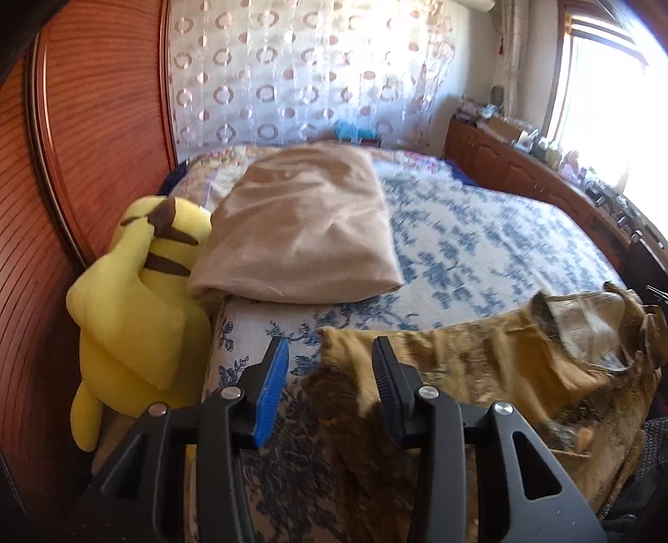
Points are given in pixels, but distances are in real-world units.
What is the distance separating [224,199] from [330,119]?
1.855 metres

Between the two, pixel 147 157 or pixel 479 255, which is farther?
pixel 147 157

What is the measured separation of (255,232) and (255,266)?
40 mm

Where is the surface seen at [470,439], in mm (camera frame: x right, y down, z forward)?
(44, 51, 61)

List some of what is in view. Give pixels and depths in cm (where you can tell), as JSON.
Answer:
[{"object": "yellow plush toy", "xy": [138, 301], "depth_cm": 24.9}, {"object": "slatted wooden panel", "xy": [84, 125]}, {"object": "folded beige blanket", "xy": [301, 230], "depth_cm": 18.7}, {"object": "gold-brown patterned garment", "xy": [479, 368], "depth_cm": 13.3}]

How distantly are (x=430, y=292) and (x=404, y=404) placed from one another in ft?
0.470

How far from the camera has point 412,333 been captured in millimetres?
156

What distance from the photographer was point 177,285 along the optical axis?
1.062ft

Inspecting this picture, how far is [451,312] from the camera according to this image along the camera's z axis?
0.610ft

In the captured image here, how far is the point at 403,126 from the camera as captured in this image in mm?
1783

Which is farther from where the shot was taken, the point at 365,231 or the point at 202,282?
the point at 365,231

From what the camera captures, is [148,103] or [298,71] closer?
[148,103]

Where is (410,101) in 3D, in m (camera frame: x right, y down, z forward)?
(0.623, -1.412, 1.625)

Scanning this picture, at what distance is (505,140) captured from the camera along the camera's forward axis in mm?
1305

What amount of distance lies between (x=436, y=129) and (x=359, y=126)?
0.716 m

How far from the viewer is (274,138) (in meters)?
1.731

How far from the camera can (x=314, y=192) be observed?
0.720 ft

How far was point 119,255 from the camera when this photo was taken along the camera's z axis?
25.5 cm
